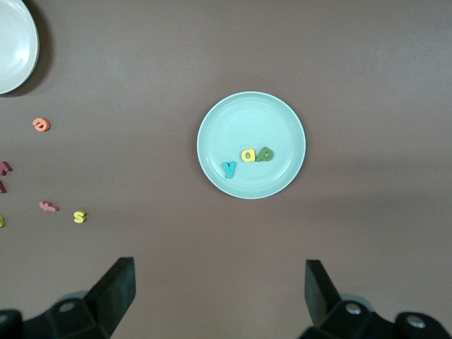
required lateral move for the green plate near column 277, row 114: right
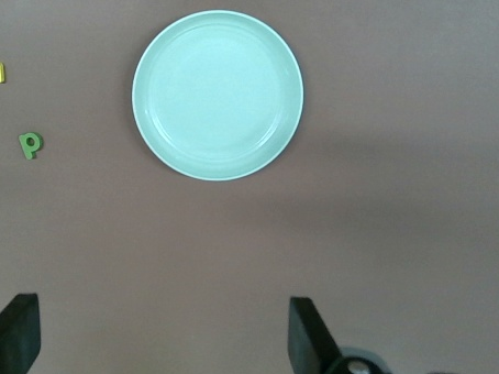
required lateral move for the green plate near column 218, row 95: right
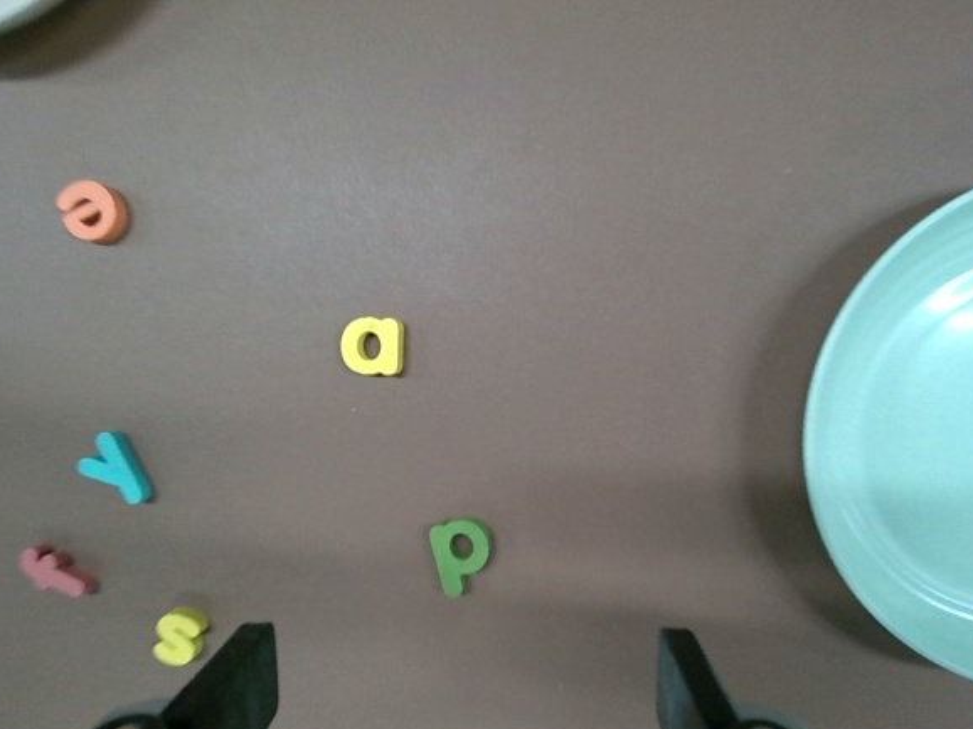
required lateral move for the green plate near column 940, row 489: right
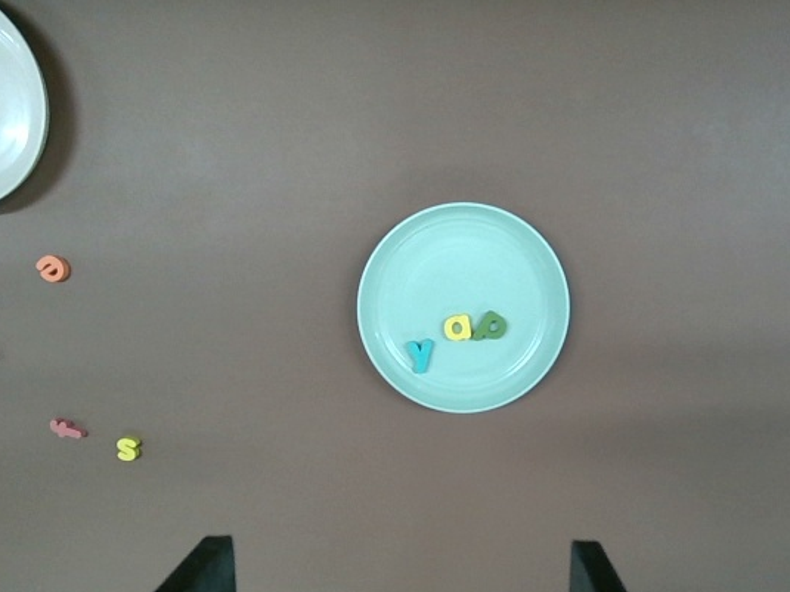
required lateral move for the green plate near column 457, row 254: right
